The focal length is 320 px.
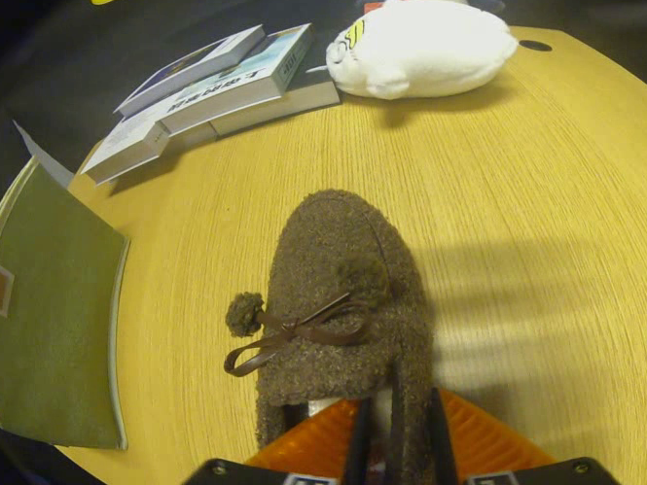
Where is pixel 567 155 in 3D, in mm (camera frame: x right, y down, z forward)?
(199, -93, 204)

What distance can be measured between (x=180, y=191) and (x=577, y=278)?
1.289 feet

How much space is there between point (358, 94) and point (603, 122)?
0.852ft

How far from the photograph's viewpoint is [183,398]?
21.4 centimetres

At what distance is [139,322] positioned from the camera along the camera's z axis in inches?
10.66

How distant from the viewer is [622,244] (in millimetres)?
154

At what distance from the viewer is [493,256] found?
0.616 ft

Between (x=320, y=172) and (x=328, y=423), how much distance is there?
0.229m

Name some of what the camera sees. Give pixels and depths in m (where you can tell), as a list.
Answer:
- green booklet (53,336)
- books (214,94): 0.306 m
- white plush toy (421,50): 0.229 m
- brown shoe (339,299): 0.126 m

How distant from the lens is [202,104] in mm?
317

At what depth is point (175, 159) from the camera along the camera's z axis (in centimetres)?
38.9

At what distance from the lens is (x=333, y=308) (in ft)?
0.410

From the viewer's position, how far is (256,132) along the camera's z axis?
349mm

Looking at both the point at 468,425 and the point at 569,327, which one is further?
the point at 569,327

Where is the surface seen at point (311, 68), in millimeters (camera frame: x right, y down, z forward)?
(-29, -242, 336)

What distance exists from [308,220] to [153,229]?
0.250 metres

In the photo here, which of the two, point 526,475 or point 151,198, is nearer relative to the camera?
point 526,475

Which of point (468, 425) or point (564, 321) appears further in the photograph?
point (564, 321)
